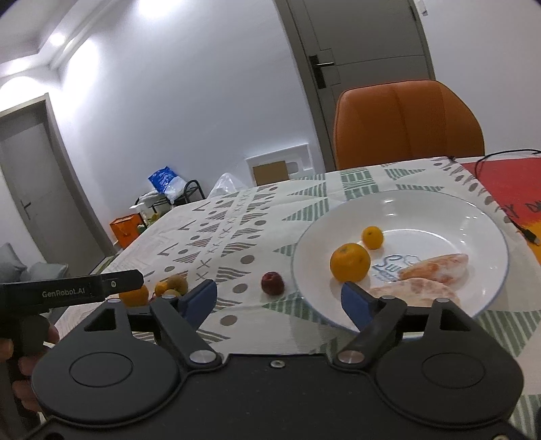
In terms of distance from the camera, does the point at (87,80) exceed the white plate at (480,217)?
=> Yep.
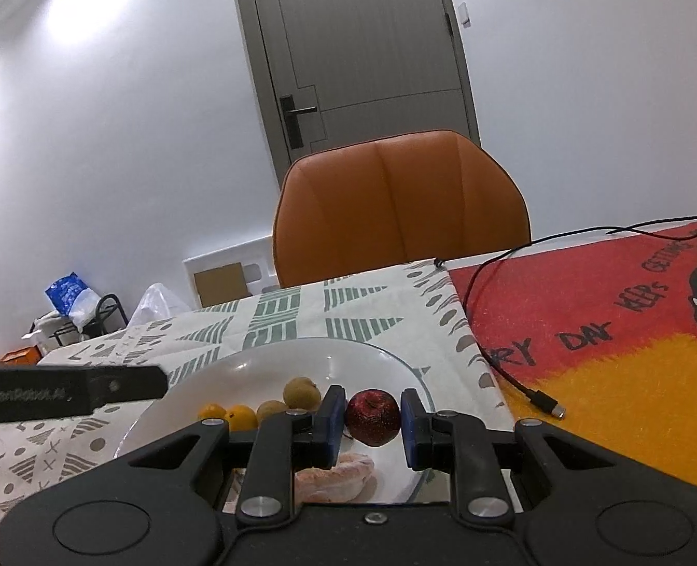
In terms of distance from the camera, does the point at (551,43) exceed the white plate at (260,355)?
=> Yep.
